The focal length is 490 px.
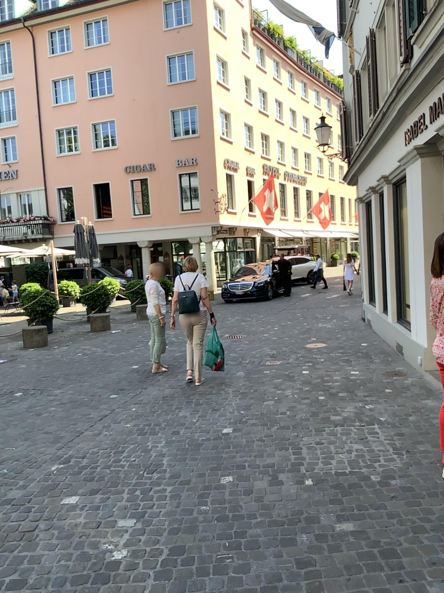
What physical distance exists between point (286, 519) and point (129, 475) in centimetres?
136

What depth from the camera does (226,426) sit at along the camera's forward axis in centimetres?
461

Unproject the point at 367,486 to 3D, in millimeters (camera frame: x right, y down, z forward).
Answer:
(943, 1246, 3217)

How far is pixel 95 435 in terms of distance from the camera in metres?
4.64

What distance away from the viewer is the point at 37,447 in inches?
174

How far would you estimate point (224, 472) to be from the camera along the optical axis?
362cm

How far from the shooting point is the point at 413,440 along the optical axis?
393cm

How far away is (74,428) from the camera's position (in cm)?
488

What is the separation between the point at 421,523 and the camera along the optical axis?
108 inches

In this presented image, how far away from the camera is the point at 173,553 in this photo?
267cm

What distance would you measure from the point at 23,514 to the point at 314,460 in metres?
2.05

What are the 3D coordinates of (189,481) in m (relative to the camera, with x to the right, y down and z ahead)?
(-0.24, 1.33, 3.52)

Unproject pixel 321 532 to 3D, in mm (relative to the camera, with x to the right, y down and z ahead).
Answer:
(545, 1313, 2730)

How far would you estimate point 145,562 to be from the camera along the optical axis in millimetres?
2607
